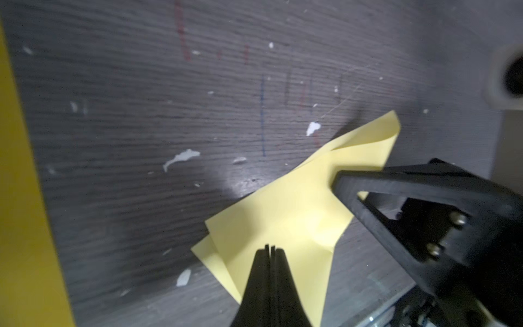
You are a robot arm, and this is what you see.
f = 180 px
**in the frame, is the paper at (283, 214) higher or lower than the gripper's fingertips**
Higher.

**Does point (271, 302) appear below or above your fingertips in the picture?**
Below.

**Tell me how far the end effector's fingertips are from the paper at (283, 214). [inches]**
About 1.1 inches.

